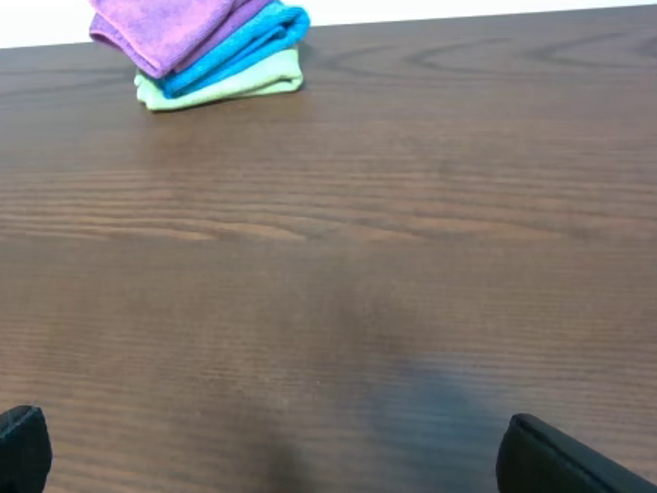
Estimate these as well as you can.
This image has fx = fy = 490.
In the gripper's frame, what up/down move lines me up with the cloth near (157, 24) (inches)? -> 2.8 in up
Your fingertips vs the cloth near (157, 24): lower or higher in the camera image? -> Lower
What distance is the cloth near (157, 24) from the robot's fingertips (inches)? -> Approx. 15.9 in
